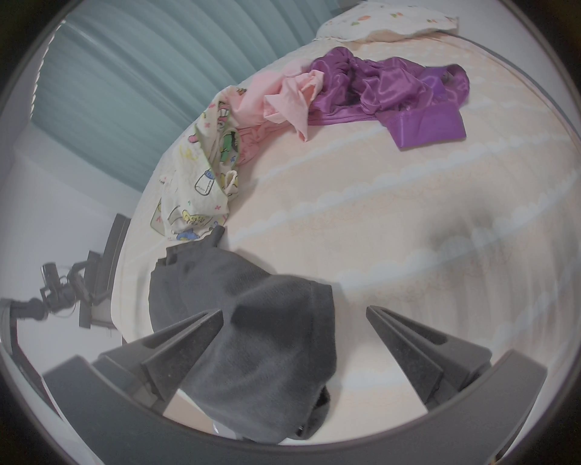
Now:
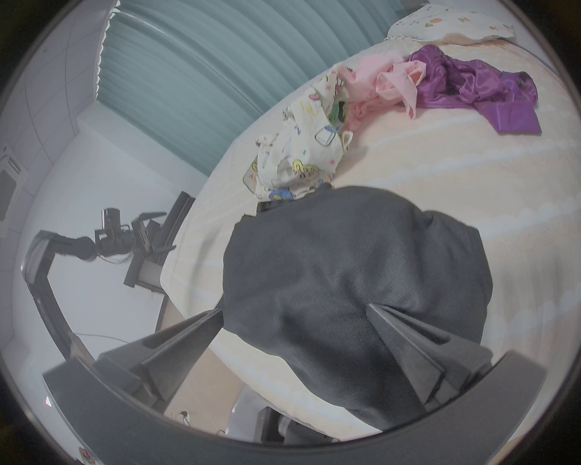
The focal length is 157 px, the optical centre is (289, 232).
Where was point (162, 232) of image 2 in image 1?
[104, 264]
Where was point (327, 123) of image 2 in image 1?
[207, 168]
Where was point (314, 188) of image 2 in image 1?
[212, 229]
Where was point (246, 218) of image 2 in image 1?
[160, 263]
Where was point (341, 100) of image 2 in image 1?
[230, 130]
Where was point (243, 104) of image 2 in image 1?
[171, 114]
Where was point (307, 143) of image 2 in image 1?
[189, 193]
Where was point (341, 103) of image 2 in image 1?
[232, 132]
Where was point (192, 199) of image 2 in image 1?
[129, 220]
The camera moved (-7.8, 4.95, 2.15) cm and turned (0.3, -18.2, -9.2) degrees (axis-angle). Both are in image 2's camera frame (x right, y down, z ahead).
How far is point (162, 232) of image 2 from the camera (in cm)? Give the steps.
Same point in image 1: (104, 264)
Lens distortion: too large to triangulate
Estimated depth ~ 193.3 cm
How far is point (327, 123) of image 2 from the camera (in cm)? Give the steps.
Same point in image 1: (207, 168)
Lens distortion: too large to triangulate
Estimated depth ~ 17.5 cm
